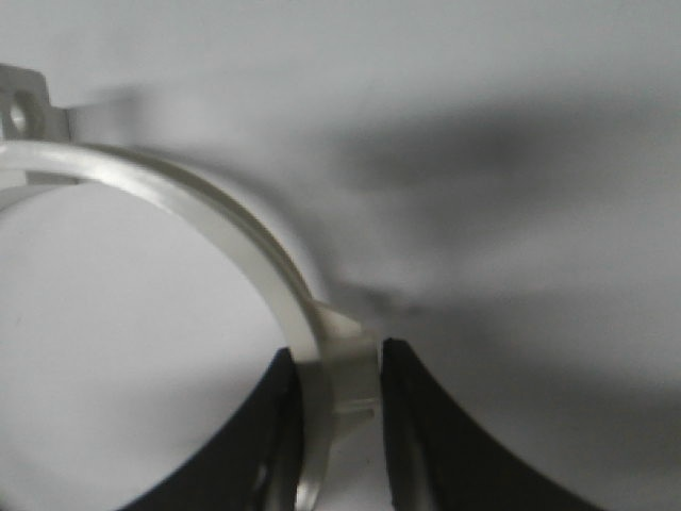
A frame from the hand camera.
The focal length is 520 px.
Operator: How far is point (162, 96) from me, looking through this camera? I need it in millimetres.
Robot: 142 mm
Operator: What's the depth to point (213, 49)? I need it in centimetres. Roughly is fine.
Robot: 14 cm
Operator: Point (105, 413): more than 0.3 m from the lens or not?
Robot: no
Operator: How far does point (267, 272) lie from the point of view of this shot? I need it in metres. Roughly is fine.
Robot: 0.11 m
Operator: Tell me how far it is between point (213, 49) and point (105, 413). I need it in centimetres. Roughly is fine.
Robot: 11 cm
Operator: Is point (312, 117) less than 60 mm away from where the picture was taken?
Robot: no
